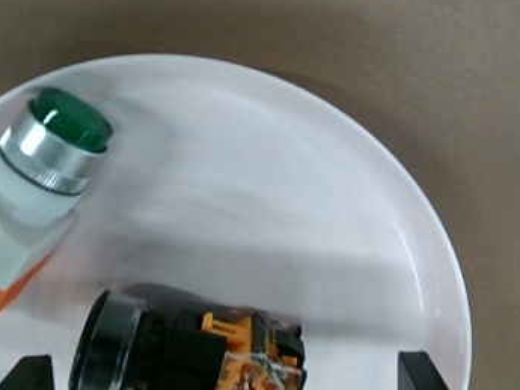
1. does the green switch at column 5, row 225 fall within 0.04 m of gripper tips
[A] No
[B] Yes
A
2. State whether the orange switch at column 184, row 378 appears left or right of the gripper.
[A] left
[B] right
A
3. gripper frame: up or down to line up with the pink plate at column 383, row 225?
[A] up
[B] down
A
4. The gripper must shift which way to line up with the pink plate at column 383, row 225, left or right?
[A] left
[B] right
B
